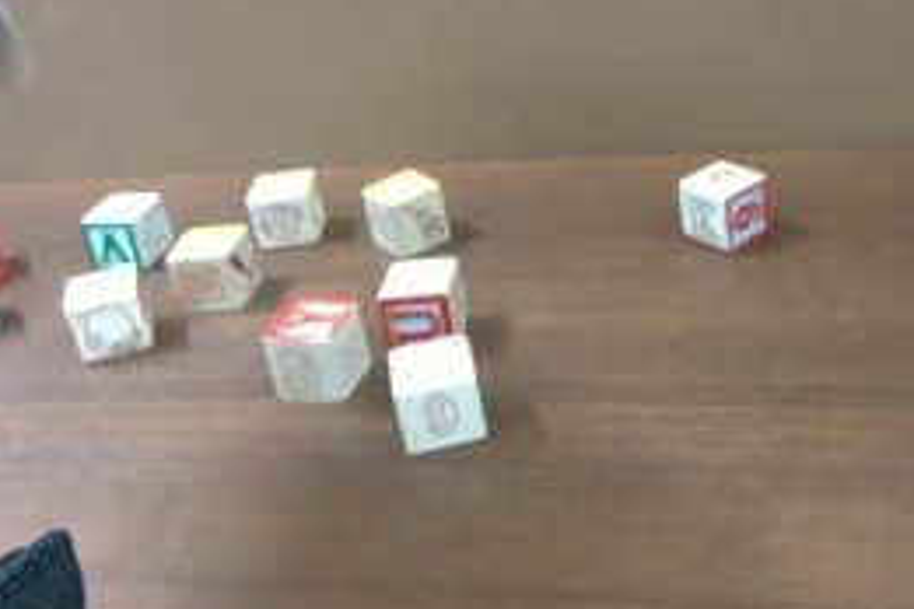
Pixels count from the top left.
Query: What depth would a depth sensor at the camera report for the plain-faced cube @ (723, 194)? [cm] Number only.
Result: 52.2
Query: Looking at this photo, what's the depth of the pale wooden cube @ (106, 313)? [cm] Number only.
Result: 49.5
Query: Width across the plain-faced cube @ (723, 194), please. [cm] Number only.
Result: 4.1
